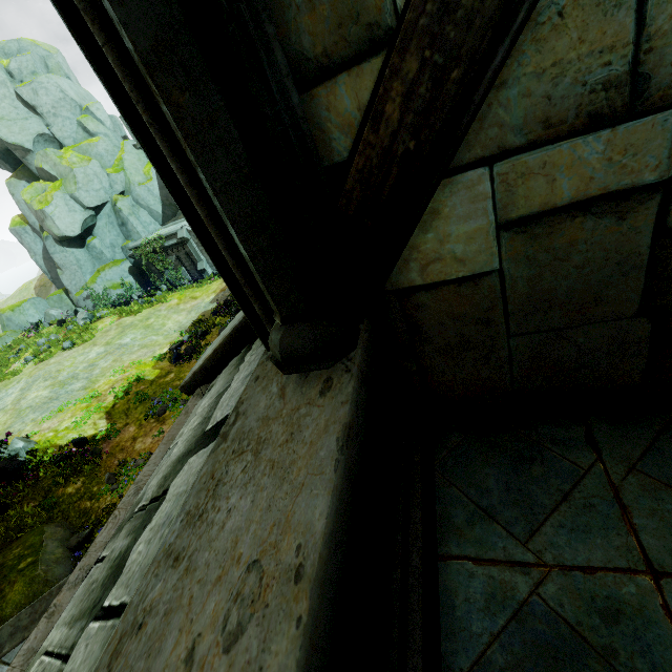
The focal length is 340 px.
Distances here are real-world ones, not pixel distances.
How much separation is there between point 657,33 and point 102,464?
571 inches

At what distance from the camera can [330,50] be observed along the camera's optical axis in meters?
1.06

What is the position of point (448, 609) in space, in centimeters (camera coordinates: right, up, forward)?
(44, -107, 132)

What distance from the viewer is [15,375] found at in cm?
1845

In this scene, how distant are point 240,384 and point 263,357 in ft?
1.18

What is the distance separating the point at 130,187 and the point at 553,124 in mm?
31558

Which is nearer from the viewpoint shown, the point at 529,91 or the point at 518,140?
the point at 529,91

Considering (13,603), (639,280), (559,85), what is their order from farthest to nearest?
(13,603) → (639,280) → (559,85)

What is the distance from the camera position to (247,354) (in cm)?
267

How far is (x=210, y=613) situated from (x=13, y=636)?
9.53m

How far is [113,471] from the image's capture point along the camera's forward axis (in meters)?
11.1

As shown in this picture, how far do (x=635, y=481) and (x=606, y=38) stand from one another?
162 centimetres

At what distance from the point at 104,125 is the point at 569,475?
116 ft

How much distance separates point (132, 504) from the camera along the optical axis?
2613mm

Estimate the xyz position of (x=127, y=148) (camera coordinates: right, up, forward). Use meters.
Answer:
(-16.52, 14.85, 26.62)

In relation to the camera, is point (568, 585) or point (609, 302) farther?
point (609, 302)

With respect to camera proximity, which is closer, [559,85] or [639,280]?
[559,85]

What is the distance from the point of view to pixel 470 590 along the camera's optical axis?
4.40 feet

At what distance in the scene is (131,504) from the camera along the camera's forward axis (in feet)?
8.66

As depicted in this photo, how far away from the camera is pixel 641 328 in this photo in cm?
149

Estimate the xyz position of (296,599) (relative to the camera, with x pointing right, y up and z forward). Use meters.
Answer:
(-0.09, -0.61, 0.78)

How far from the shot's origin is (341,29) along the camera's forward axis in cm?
103

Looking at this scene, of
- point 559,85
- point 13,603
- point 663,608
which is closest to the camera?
point 559,85
